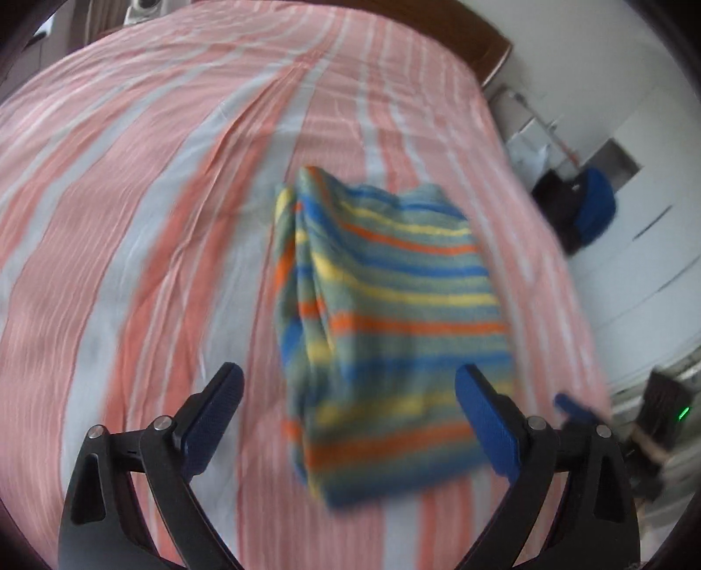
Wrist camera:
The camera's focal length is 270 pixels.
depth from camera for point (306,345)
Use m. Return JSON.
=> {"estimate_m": 0.159}
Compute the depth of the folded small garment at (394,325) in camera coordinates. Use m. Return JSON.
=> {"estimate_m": 0.191}
